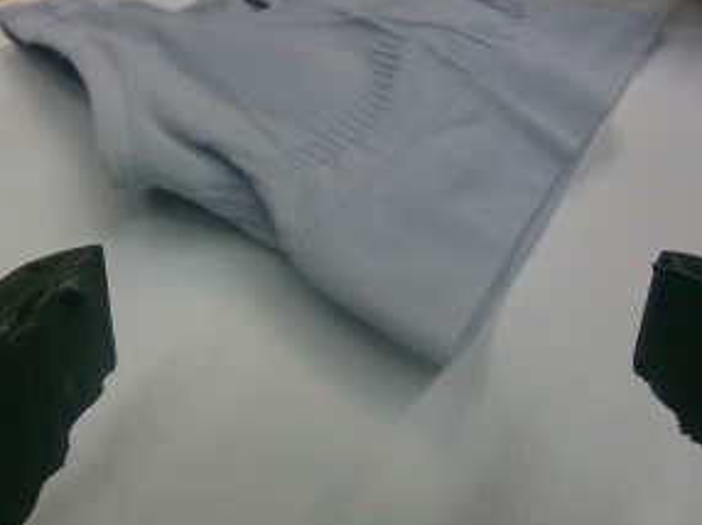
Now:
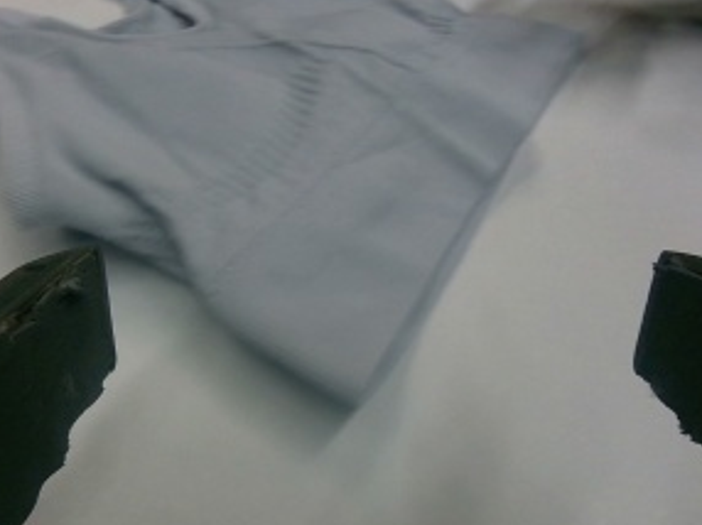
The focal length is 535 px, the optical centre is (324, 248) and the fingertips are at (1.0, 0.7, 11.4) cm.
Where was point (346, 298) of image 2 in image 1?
[430, 264]
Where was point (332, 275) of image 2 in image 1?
[416, 242]
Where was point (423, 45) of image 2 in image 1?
[498, 27]
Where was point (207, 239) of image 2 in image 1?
[294, 201]
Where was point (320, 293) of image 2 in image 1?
[405, 257]
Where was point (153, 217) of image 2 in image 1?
[242, 178]
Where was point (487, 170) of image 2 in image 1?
[567, 147]
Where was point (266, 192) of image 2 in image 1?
[349, 160]
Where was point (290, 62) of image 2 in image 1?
[369, 38]
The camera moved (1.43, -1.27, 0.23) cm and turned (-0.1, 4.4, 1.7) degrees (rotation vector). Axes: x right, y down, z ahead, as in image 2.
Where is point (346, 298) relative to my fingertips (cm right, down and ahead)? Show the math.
In image 1: (430, 264)
Lens distortion: small
Corrected for the turn = (430, 264) rotated by (0.1, -4.4, -1.7) degrees = (388, 260)
Disparity in x = 388 - 346 = 42 px
Pixels from centre = 388 - 324 = 64 px
Depth = (focal length * move right - pixels from centre * move ahead) / disparity = (535 * 1.43 - 64 * 0.23) / 42 = (765.05 - 14.72) / 42 = 750.33 / 42 = 17.9 cm
Right of the camera = (x - centre x) * depth / focal length = (346 - 324) * 17.9 / 535 = 0.7 cm
Down from the camera = (y - centre y) * depth / focal length = (298 - 248) * 17.9 / 535 = 1.7 cm
From the fingertips = (right, down, depth) - fingertips = (0.7, 1.7, 17.9) - (1.0, 0.7, 11.4) = (-0.3, 1.0, 6.5) cm
Is that point where the fingertips would close? no
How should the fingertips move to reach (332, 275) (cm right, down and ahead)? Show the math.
In image 1: (416, 242)
Lens distortion: small
Corrected for the turn = (416, 242) rotated by (0.1, -4.4, -1.7) degrees = (374, 239)
Disparity in x = 374 - 332 = 42 px
Pixels from centre = 374 - 324 = 50 px
Depth = (focal length * move right - pixels from centre * move ahead) / disparity = (535 * 1.43 - 50 * 0.23) / 42 = (765.05 - 11.5) / 42 = 753.55 / 42 = 17.9 cm
Right of the camera = (x - centre x) * depth / focal length = (332 - 324) * 17.9 / 535 = 0.3 cm
Down from the camera = (y - centre y) * depth / focal length = (275 - 248) * 17.9 / 535 = 0.9 cm
From the fingertips = (right, down, depth) - fingertips = (0.3, 0.9, 17.9) - (1.0, 0.7, 11.4) = (-0.7, 0.2, 6.5) cm
Is that point where the fingertips would close? no
